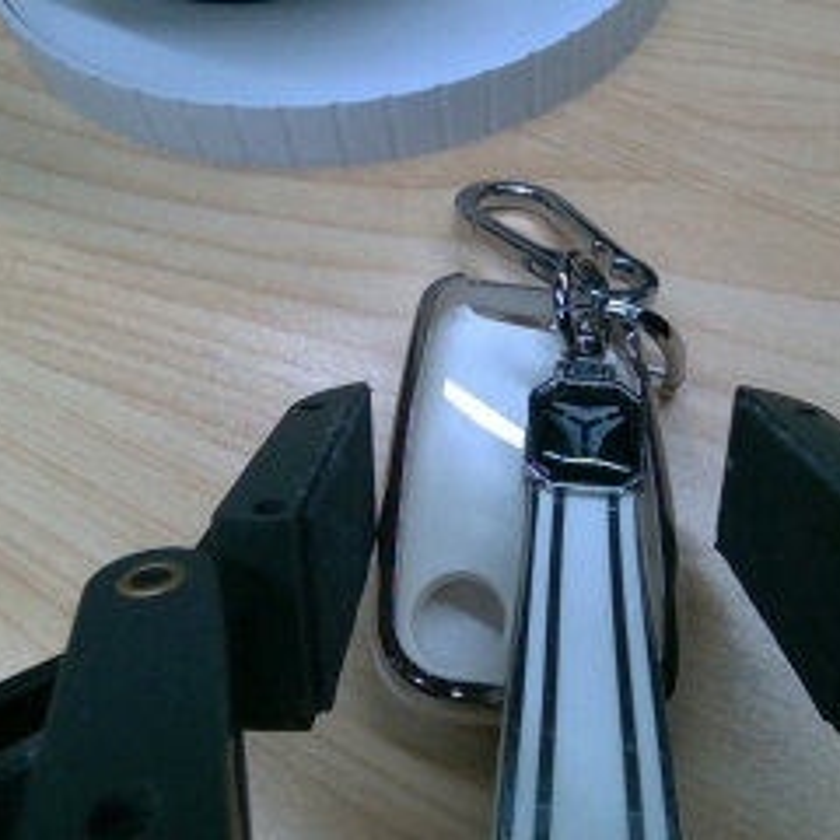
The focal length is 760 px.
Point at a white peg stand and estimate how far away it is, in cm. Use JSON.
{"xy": [285, 82], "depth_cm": 14.7}
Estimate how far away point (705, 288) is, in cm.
13.9
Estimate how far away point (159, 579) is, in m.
0.07
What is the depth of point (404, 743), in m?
0.10
